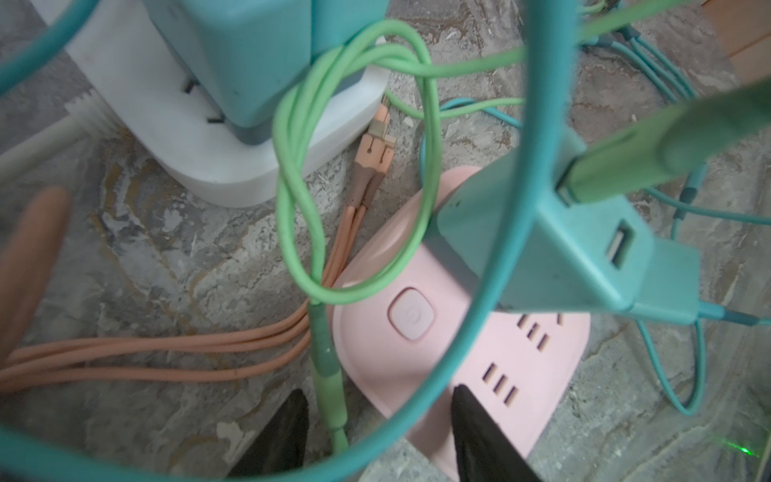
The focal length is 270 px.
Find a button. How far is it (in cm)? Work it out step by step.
Pixel: (410, 312)
Opposite edges: (395, 298), (427, 329)
Span in pixels = sqrt((427 - 395)**2 + (329 - 298)**2) = 45 px
Physical span ~ 1.6 cm
Depth = focal length * physical span / span in pixels = 270 * 1.6 / 45 = 9.6 cm
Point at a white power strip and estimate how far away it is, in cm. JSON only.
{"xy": [119, 51], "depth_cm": 8.1}
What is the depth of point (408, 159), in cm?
14.2
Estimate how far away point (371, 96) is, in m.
0.106
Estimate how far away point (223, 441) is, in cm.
10.1
